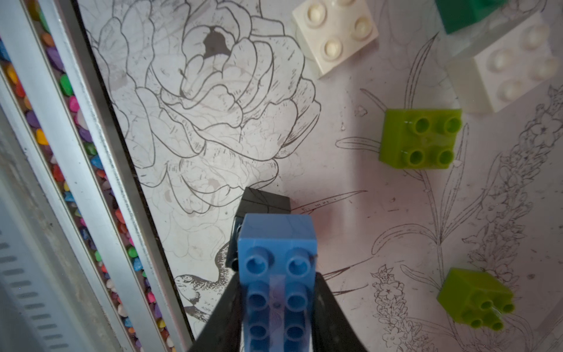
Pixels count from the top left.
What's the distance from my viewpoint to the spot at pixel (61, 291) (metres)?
About 0.160 m from the camera.

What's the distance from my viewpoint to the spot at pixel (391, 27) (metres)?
About 0.112 m from the camera.

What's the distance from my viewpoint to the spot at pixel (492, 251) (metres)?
About 0.152 m from the camera.

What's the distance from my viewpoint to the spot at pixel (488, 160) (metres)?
About 0.132 m from the camera.

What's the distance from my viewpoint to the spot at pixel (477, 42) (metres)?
About 0.109 m from the camera.

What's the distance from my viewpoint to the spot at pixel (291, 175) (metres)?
About 0.137 m from the camera.

